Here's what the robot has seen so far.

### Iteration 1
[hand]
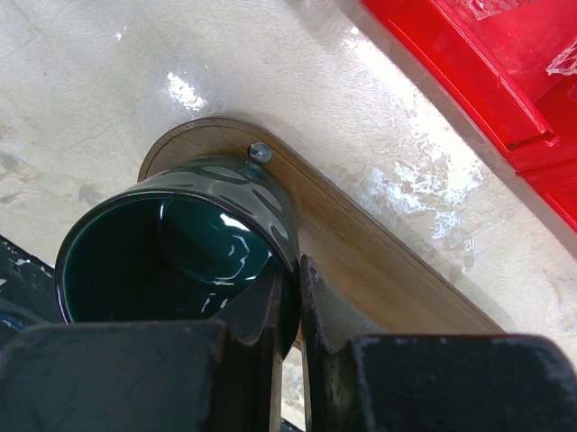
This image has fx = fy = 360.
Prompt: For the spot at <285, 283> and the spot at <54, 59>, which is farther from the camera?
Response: The spot at <54, 59> sits farther back.

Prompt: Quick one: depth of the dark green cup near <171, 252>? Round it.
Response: 18 centimetres from the camera.

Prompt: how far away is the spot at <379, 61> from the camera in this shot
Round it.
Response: Roughly 20 centimetres.


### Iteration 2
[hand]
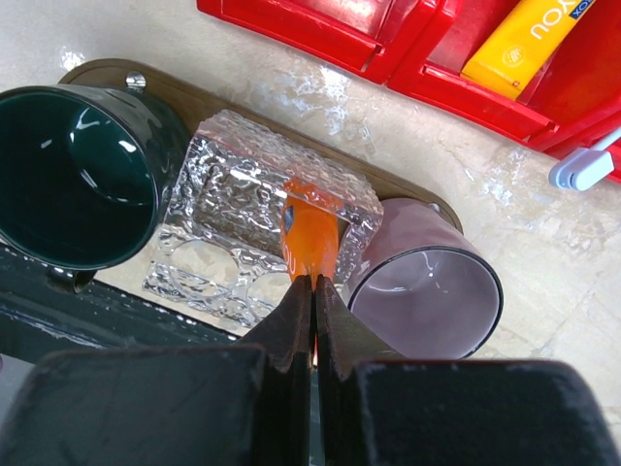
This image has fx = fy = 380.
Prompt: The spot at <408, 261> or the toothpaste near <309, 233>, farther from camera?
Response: The spot at <408, 261> sits farther back.

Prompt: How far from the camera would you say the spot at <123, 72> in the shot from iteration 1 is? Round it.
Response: Around 20 centimetres.

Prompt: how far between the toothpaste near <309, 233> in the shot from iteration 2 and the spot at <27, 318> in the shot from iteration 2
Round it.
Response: I'd say 32 centimetres.

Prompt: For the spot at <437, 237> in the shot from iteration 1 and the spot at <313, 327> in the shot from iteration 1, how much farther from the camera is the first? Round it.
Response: The spot at <437, 237> in the shot from iteration 1 sits 16 centimetres further back.

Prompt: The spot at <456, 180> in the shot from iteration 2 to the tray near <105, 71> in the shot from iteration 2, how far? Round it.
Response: Approximately 26 centimetres.

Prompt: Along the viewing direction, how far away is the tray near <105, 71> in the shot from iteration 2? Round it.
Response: Looks like 23 centimetres.

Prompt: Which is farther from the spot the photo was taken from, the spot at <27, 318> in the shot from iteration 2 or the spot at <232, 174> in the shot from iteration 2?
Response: That's the spot at <27, 318> in the shot from iteration 2.

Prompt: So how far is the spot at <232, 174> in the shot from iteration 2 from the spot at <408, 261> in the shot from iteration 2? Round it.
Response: About 16 centimetres apart.

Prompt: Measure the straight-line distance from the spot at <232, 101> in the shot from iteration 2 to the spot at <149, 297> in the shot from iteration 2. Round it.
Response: I'd say 18 centimetres.

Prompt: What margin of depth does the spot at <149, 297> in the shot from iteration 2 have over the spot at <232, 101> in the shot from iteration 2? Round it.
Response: About 7 centimetres further away.

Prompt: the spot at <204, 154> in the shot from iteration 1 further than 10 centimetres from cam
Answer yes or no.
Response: yes

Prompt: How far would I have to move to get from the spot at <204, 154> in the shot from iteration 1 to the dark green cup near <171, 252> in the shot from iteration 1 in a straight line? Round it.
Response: Roughly 6 centimetres in a straight line.

